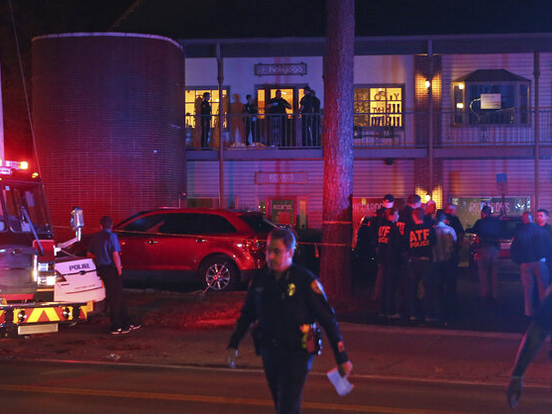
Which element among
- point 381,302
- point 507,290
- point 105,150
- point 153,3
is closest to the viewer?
point 381,302

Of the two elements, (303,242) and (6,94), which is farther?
(6,94)

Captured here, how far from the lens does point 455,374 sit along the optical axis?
904 centimetres

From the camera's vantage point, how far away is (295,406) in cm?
502

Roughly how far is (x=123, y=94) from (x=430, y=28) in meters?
9.27

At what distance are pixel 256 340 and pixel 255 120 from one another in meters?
19.3

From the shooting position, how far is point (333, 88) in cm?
1392

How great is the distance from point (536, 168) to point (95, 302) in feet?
51.8

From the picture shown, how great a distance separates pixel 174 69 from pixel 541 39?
1052 centimetres

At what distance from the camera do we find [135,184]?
2123cm

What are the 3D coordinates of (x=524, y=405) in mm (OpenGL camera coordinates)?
(2344, -1873, -7537)

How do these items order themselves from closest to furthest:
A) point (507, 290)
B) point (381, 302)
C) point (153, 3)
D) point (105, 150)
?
point (381, 302), point (507, 290), point (105, 150), point (153, 3)

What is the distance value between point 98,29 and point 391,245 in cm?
2426

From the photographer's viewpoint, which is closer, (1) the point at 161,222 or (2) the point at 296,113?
(1) the point at 161,222

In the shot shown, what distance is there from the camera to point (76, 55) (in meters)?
21.0

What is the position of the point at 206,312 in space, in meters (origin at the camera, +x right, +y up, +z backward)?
(-1.13, -1.72, -13.01)

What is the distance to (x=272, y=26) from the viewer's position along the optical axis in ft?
79.4

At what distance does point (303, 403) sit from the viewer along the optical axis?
7505 mm

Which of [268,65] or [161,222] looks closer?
[161,222]

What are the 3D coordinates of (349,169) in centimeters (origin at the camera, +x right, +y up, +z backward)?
(128, 65, -1395)

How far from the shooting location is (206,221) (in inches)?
623

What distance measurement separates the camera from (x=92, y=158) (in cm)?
2108

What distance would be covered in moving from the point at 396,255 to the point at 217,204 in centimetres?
1291
